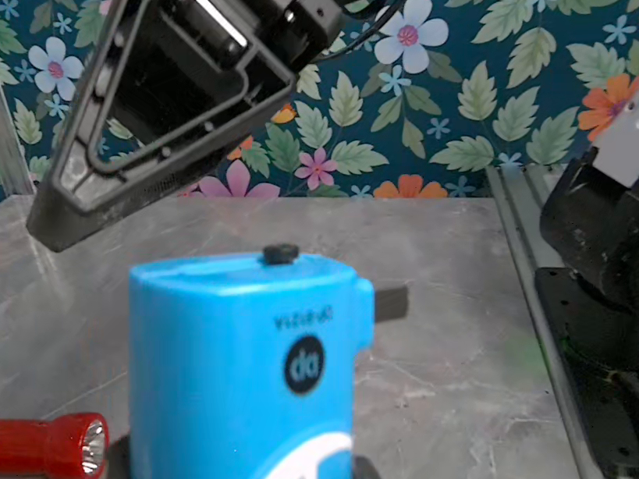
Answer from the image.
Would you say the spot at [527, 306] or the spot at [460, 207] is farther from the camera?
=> Of the spot at [527, 306] and the spot at [460, 207], the more distant from the viewpoint is the spot at [460, 207].
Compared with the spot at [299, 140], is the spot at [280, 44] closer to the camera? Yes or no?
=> yes
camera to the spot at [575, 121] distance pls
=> Relative to the camera, the spot at [575, 121] sits at a depth of 695 millimeters.
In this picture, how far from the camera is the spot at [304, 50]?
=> The distance from the camera to the spot at [304, 50] is 185 millimeters.
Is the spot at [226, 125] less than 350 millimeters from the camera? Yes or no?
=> yes
